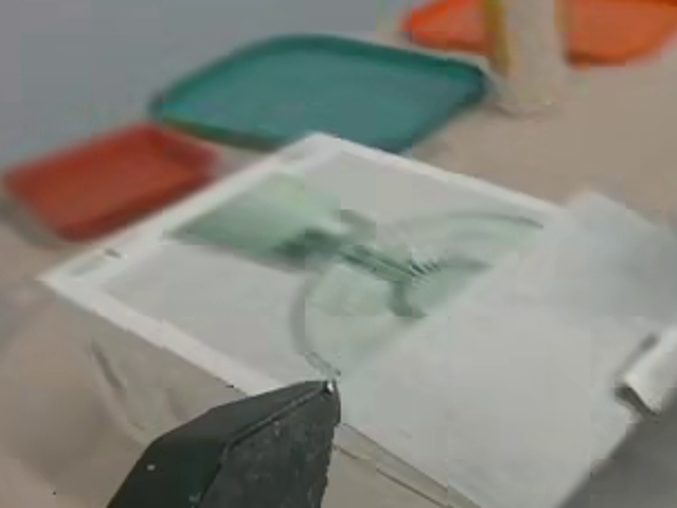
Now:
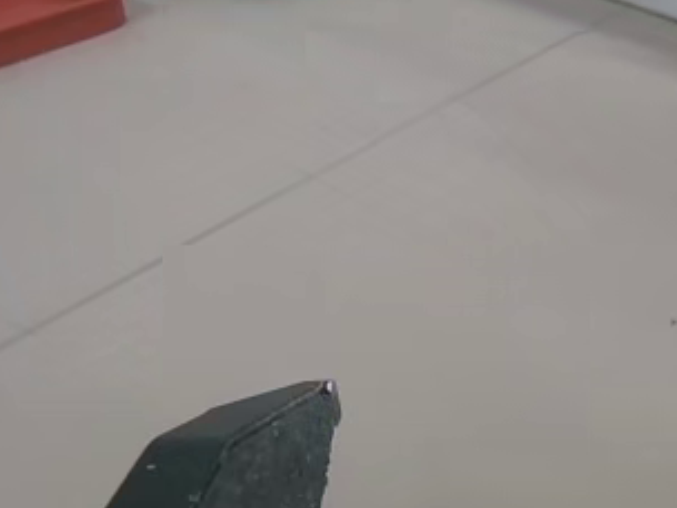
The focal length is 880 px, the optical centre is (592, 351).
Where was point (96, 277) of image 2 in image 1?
hidden
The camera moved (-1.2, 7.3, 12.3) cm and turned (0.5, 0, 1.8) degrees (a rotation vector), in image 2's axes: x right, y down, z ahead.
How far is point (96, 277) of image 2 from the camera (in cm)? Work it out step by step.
Same point in image 1: hidden, so can't triangulate
Estimated depth ≈ 24.9 cm
